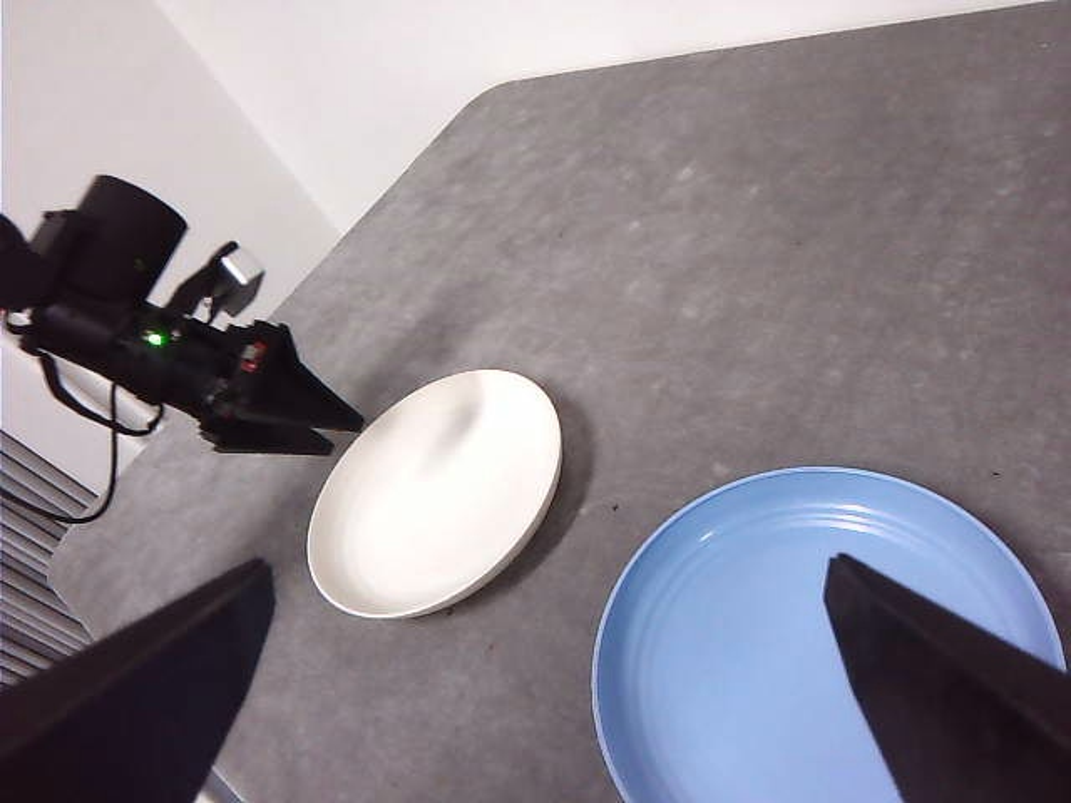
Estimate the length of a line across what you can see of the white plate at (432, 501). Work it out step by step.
Physical size ≈ 19.6 cm
Opposite edges: (331, 602), (541, 391)
Size in the image = √((541 − 331)² + (602 − 391)²) = 298 px
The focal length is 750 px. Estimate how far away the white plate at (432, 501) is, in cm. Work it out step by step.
Depth = focal length × physical size / size in the image = 750 × 19.6 / 298 = 49.3 cm
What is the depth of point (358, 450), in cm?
58.3
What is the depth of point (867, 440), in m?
0.416
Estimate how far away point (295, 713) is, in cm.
47.3
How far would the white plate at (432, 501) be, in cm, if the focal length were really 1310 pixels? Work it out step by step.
Depth = focal length × physical size / size in the image = 1310 × 19.6 / 298 = 86.2 cm
